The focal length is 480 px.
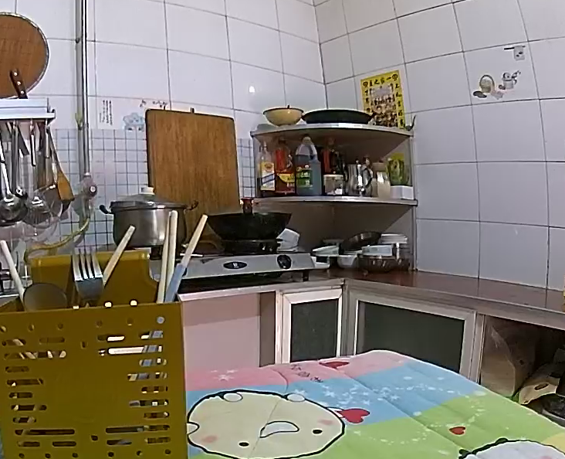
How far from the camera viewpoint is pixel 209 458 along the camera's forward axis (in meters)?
0.334

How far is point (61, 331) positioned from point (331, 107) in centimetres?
240.8

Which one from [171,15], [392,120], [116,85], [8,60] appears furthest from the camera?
[392,120]

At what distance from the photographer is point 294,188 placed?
86.55 inches

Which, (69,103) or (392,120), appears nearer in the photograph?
(69,103)

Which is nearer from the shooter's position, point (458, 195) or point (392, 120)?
point (458, 195)

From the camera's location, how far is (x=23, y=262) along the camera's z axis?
1.511 m

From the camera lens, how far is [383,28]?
7.395ft

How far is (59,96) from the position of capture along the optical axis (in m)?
1.633

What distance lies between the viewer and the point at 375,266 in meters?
1.975

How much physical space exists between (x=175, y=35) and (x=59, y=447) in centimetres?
199.6

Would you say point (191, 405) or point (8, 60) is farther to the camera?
point (8, 60)

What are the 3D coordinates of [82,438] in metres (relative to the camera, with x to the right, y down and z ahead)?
(-0.148, 0.156, 0.311)

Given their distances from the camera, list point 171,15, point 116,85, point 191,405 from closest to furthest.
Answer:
1. point 191,405
2. point 116,85
3. point 171,15

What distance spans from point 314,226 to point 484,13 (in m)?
1.350

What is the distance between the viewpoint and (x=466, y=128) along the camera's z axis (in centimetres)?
196.5

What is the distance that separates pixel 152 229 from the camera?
145.1cm

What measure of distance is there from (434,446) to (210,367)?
118.5 centimetres

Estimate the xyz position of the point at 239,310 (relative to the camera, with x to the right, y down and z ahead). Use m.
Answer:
(-0.137, 0.258, 1.509)

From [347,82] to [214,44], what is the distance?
0.734 meters

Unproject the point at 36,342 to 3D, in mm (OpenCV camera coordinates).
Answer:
(-176, 78, 304)

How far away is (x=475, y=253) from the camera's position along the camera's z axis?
1.946 metres

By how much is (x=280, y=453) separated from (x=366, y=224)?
2039 millimetres
